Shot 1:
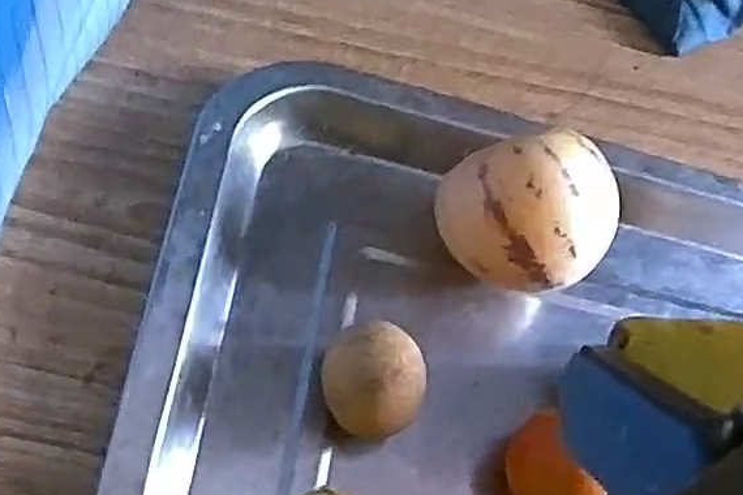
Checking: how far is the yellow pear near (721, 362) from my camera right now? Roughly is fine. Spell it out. twenty-one centimetres
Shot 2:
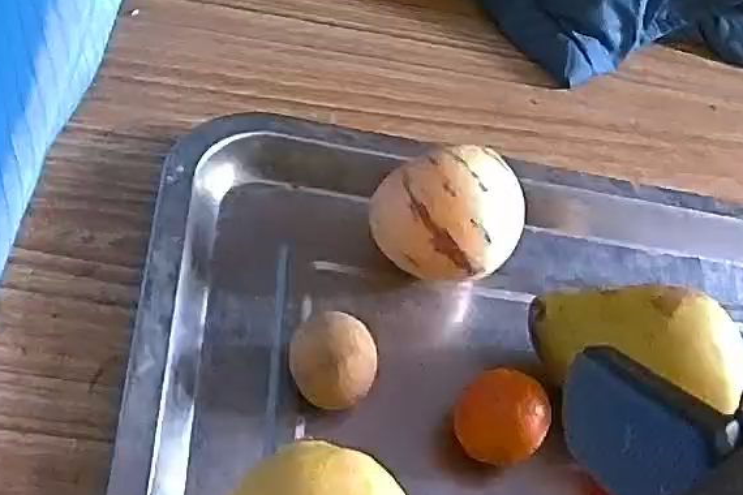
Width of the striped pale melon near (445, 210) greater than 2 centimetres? yes
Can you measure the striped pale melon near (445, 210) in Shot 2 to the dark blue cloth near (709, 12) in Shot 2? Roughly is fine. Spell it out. twenty-one centimetres
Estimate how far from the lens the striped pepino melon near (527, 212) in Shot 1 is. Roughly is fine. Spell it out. twenty-two centimetres
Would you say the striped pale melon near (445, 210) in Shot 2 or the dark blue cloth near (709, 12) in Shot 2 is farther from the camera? the dark blue cloth
